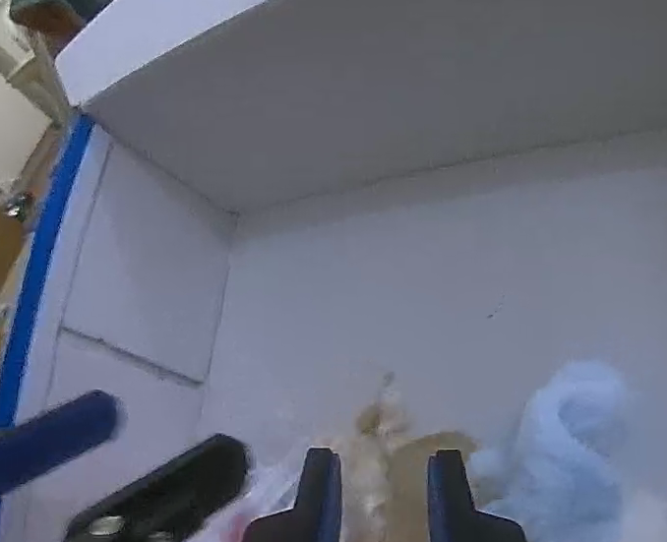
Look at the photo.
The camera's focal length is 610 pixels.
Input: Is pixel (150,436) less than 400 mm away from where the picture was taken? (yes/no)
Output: Yes.
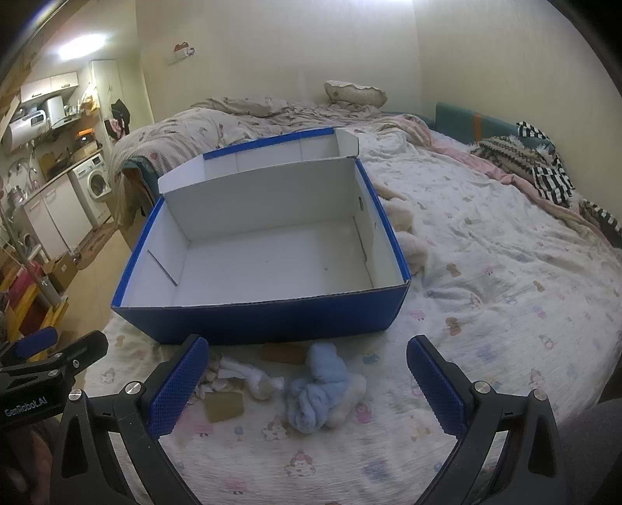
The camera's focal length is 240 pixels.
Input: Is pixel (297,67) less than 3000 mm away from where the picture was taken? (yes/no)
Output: Yes.
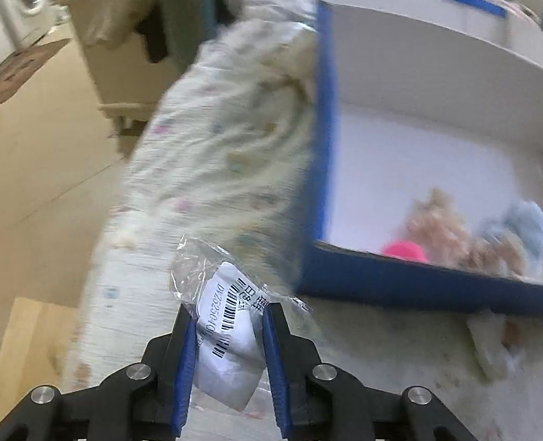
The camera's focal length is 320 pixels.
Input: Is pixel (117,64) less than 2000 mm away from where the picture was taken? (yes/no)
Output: Yes.
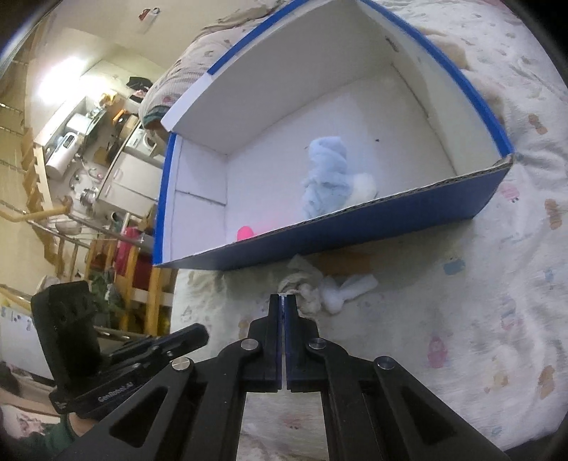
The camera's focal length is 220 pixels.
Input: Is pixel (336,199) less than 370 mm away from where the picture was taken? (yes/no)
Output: Yes.
